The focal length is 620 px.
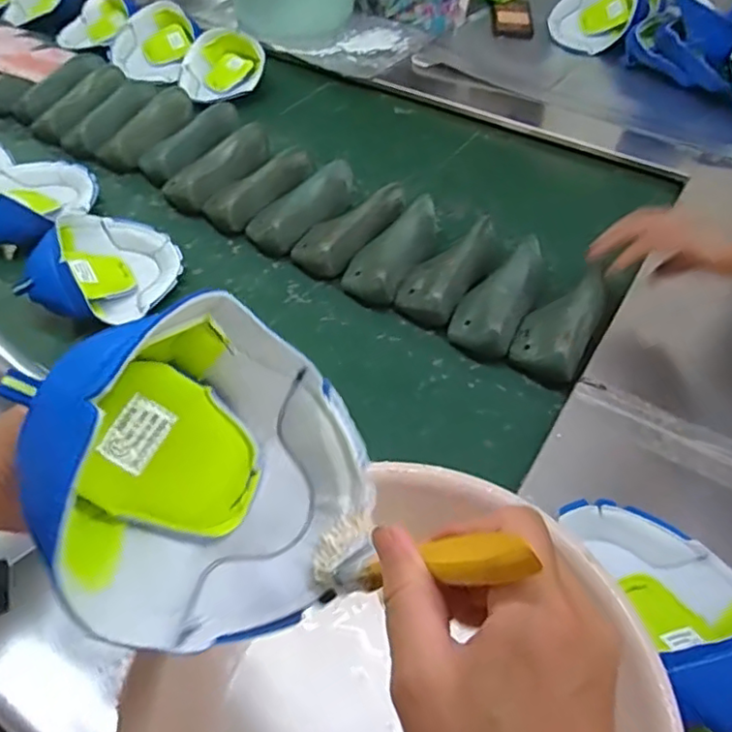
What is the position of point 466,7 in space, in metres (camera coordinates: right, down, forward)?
(0.208, -0.746, 1.287)

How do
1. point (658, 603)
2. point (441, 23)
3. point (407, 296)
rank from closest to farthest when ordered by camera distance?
point (658, 603) < point (407, 296) < point (441, 23)

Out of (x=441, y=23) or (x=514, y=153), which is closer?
(x=514, y=153)

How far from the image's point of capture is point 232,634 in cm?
28.4

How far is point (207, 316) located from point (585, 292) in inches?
21.08

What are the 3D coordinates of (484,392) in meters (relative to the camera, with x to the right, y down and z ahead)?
(0.135, 0.030, 0.703)

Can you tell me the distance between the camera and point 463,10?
1.29 metres

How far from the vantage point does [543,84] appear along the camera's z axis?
1168 millimetres

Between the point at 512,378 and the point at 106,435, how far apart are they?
517mm

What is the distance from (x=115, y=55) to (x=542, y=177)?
0.85 meters

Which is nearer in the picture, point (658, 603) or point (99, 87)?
point (658, 603)

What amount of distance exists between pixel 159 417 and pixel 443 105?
102.9cm

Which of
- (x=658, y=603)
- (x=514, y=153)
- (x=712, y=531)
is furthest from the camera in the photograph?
(x=514, y=153)

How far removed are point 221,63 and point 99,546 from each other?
3.609 feet

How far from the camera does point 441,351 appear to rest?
0.74 m

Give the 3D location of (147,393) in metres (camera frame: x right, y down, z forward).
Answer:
(-0.105, 0.013, 0.297)

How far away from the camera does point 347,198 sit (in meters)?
0.92

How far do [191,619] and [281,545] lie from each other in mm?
63

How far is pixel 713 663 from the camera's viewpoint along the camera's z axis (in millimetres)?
420

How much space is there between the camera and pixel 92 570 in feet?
0.88

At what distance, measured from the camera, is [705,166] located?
1034 mm

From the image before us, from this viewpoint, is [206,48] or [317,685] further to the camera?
[206,48]

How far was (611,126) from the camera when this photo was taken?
3.753 ft
